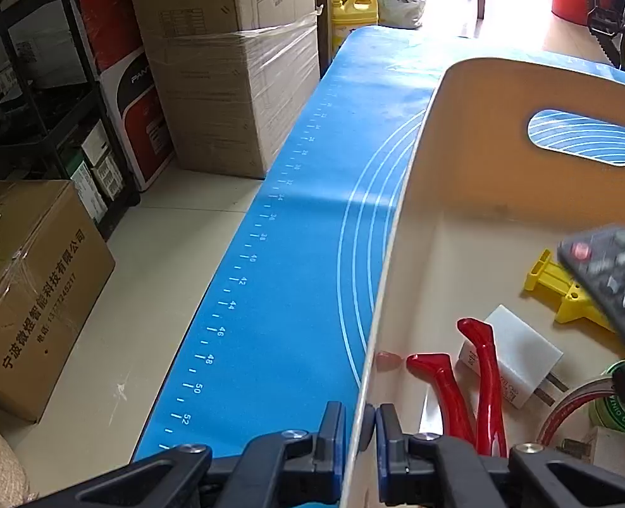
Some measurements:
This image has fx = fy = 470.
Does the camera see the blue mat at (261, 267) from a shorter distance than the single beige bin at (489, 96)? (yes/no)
no
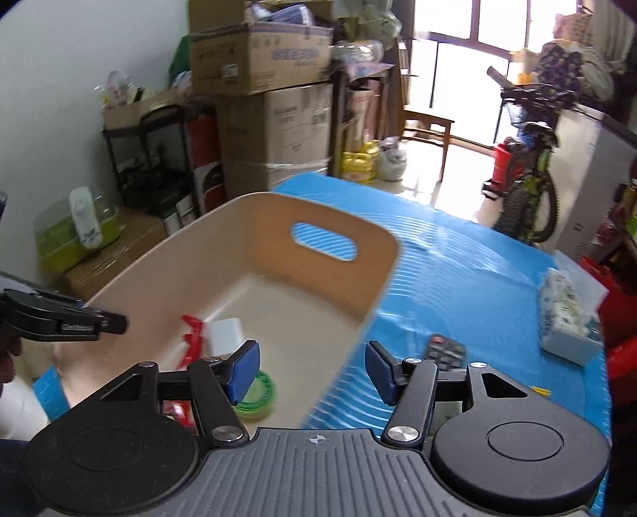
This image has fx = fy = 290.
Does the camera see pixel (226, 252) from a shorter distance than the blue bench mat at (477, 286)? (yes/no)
yes
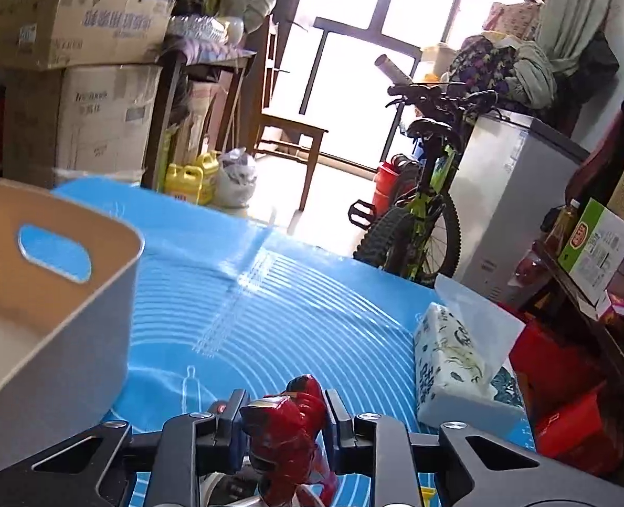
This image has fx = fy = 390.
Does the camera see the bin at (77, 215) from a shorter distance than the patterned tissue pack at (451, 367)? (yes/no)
yes
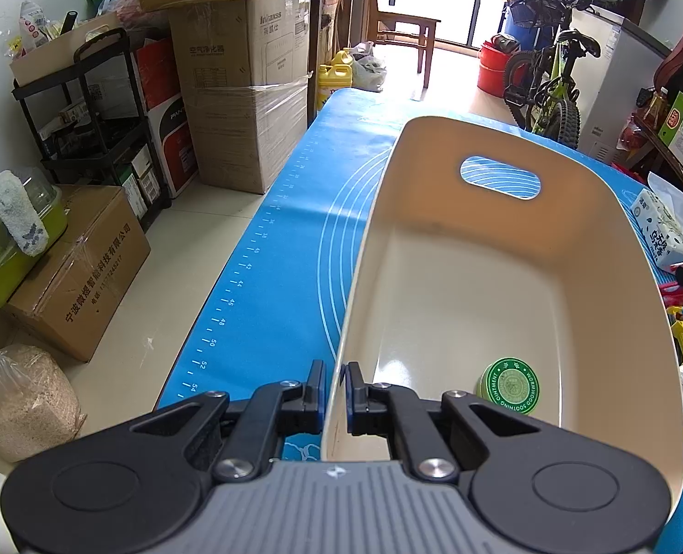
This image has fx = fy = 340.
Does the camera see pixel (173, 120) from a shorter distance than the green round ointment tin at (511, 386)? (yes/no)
no
